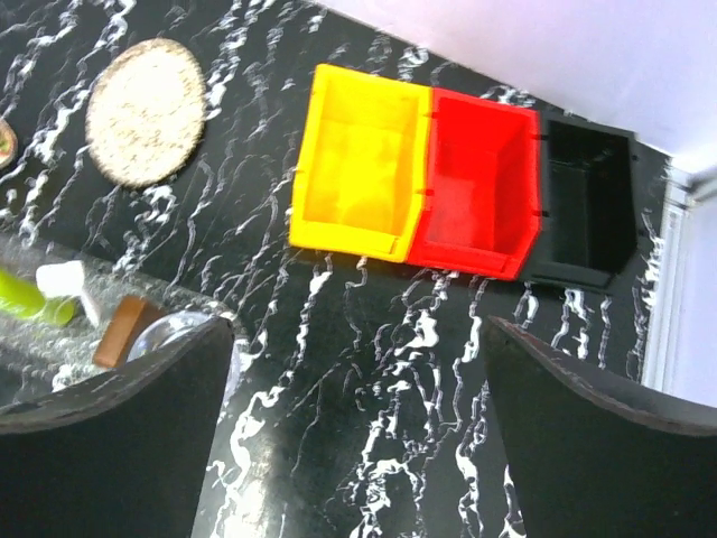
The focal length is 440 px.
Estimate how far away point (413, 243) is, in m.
0.44
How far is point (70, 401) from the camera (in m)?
0.08
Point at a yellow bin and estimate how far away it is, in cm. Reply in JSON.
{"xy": [360, 184], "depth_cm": 50.2}
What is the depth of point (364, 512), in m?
0.41
